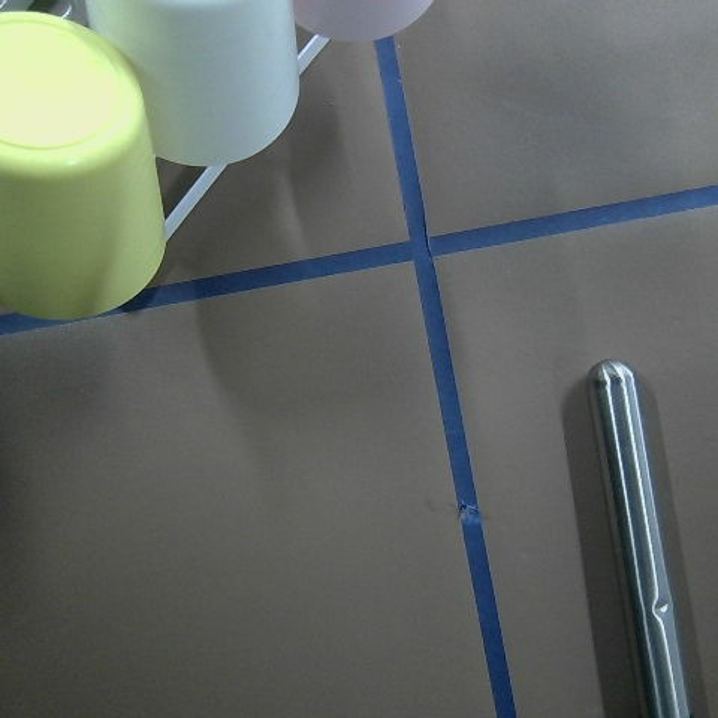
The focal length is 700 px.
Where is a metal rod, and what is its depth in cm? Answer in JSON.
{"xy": [618, 415], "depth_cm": 33.1}
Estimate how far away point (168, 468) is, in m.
0.345
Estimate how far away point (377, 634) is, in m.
0.346
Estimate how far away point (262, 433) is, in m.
0.345
